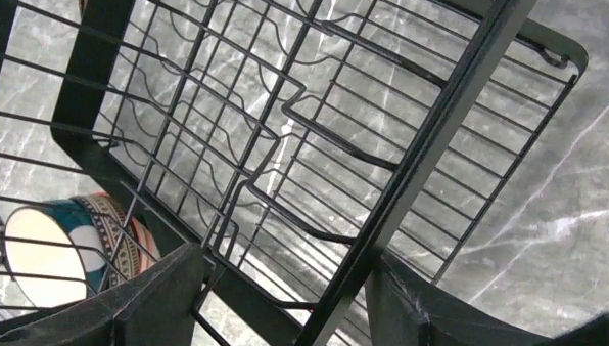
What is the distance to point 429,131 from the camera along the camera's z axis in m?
0.11

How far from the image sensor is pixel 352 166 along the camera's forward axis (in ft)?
1.25

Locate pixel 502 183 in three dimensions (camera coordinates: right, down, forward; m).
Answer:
(0.143, 0.008, 0.322)

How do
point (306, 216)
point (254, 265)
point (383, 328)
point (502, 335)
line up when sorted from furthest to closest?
point (254, 265) > point (306, 216) > point (383, 328) > point (502, 335)

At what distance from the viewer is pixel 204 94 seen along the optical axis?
0.46 metres

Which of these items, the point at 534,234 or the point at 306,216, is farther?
the point at 306,216

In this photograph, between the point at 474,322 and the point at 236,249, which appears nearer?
the point at 474,322

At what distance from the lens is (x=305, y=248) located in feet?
1.32

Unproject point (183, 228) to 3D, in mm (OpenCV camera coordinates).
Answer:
(-126, 58, 458)

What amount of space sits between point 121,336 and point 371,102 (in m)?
0.32

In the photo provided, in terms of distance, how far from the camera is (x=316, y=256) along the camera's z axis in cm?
39.8

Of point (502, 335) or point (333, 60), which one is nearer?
point (502, 335)

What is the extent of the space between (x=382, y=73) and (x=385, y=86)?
0.01m

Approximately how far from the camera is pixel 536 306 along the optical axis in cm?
31.2

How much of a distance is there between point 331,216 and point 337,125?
7.9 centimetres

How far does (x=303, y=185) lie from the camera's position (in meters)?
0.40

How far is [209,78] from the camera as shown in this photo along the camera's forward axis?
45.4cm

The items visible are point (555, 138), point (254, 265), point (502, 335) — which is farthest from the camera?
point (254, 265)

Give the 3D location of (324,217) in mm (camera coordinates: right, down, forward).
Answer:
(18, 40, 394)

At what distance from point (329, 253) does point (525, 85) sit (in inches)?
7.99

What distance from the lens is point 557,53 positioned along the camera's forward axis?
26.8 centimetres

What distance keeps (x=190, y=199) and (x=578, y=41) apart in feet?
1.21

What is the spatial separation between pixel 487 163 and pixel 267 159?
7.14 inches
